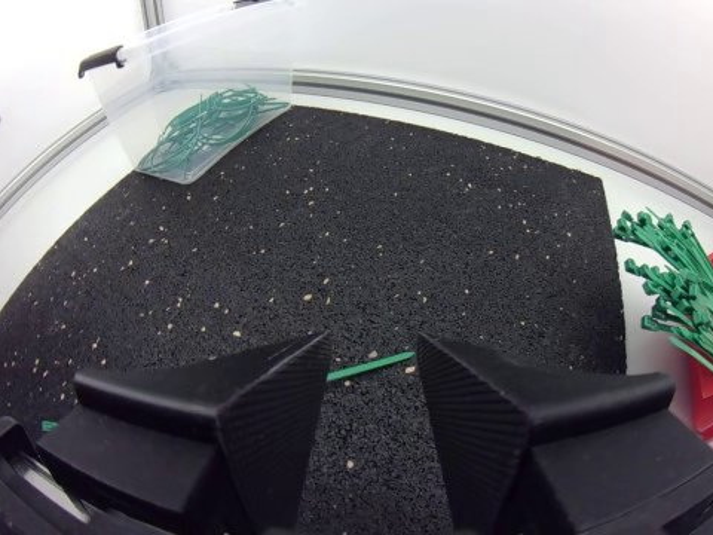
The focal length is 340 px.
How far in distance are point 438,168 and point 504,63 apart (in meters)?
0.247

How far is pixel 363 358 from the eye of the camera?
0.216 m

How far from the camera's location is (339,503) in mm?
155

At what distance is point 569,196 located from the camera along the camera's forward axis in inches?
12.78

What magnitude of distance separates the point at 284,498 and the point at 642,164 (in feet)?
1.920

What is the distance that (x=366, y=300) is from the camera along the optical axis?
24.6 centimetres

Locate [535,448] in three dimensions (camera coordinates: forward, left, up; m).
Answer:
(0.035, -0.023, -0.024)

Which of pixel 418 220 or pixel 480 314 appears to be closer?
pixel 480 314

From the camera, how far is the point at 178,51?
24.4 cm

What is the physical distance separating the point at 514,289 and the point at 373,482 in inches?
6.99

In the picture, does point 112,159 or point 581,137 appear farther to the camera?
point 112,159

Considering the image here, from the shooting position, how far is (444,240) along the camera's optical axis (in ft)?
0.933

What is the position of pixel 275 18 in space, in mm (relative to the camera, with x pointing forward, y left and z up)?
(335, 109, 313)

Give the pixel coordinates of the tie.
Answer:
(381, 361)

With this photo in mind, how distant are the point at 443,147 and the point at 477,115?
0.457ft

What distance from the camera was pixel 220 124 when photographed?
0.361 meters

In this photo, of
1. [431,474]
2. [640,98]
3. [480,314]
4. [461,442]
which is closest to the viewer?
[461,442]

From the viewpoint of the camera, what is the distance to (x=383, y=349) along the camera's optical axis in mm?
219
